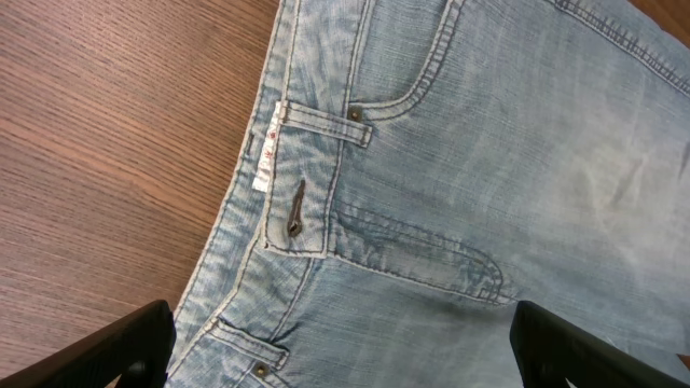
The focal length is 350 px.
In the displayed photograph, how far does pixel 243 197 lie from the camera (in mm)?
201

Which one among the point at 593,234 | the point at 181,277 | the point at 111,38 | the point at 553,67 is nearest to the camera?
the point at 111,38

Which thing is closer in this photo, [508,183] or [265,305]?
[265,305]

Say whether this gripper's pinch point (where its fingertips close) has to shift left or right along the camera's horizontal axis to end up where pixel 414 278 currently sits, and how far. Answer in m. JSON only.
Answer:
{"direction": "right", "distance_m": 0.046}

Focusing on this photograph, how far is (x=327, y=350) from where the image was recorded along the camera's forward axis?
0.744 feet

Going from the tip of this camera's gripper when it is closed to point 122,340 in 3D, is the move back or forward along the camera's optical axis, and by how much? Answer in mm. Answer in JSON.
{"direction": "back", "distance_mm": 21}

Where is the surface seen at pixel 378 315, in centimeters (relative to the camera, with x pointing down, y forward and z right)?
(8.0, 23.2, 2.2)

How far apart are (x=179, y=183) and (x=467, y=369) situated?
0.779 ft

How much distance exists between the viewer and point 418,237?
9.09 inches

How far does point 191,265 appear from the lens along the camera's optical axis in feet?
0.655

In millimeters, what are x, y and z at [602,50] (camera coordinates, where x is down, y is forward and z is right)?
(-104, 248, 184)

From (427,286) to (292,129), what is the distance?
0.136 m

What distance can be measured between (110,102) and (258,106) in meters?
0.074

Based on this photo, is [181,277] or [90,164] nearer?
[90,164]

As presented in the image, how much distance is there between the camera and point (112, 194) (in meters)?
0.184

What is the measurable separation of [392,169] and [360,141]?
2.8cm

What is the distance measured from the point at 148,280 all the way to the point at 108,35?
13.0 cm

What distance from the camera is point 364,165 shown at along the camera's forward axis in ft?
0.704

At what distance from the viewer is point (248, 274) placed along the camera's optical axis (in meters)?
0.205

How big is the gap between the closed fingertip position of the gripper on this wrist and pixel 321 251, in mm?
118

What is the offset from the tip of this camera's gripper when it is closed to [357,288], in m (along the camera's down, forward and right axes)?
(0.026, 0.127, 0.008)

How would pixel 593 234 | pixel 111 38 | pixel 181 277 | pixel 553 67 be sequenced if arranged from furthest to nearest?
pixel 593 234 > pixel 553 67 > pixel 181 277 > pixel 111 38

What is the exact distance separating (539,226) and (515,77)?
0.109 meters

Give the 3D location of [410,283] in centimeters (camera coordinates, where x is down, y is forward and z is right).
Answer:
(5.9, 23.3, 4.3)

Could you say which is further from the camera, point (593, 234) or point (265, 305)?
point (593, 234)

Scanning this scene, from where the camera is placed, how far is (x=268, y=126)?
0.645 ft

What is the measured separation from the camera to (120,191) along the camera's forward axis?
18.4 cm
